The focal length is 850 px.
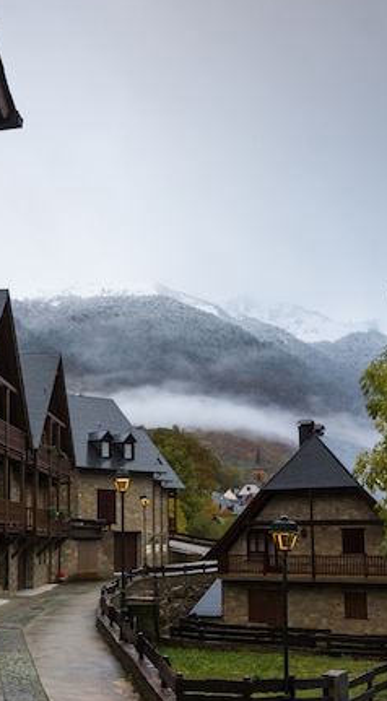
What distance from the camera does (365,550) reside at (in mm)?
32934

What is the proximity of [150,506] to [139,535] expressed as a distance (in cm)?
244

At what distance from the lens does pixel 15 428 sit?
3464 cm

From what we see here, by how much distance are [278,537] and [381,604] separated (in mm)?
17646

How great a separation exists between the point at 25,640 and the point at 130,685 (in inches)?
259

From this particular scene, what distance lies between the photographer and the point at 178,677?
49.1ft

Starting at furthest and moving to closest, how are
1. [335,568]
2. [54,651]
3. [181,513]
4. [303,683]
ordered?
[181,513], [335,568], [54,651], [303,683]

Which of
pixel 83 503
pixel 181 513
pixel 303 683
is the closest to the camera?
pixel 303 683

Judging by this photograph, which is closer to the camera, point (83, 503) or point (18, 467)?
point (18, 467)

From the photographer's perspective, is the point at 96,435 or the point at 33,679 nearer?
the point at 33,679

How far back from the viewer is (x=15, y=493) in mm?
38283

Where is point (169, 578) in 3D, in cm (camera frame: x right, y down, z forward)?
(-113, 1098, 4099)

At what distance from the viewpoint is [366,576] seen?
31.7 metres

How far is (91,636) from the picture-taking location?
2516 cm

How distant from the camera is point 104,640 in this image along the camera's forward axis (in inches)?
955

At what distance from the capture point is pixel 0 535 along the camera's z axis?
1385 inches

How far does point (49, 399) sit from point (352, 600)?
689 inches

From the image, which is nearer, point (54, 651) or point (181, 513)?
point (54, 651)

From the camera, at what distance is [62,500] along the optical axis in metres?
49.7

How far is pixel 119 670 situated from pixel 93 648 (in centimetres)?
323

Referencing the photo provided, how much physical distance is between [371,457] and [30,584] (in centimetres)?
3071

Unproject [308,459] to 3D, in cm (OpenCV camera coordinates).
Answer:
(472, 449, 3499)

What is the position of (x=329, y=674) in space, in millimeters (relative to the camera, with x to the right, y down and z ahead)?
(2593, 6181, 16176)
